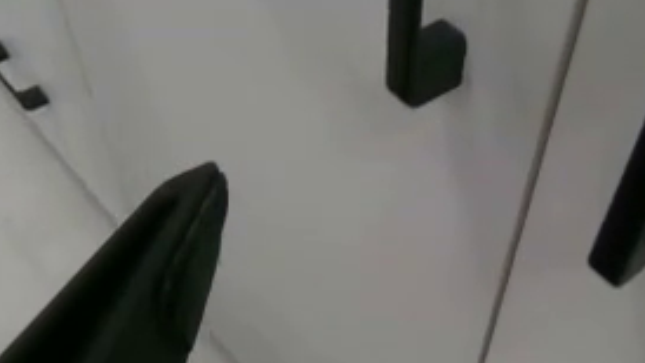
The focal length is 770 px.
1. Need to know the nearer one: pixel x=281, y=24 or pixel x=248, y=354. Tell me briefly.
Pixel x=281, y=24, by the look of it.
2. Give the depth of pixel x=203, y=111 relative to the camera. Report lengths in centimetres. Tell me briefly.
About 43 cm.
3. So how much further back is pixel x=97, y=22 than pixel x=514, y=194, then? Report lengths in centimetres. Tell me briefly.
Roughly 30 cm.
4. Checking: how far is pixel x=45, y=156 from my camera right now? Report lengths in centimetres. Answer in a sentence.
The camera is 100 cm from pixel x=45, y=156.
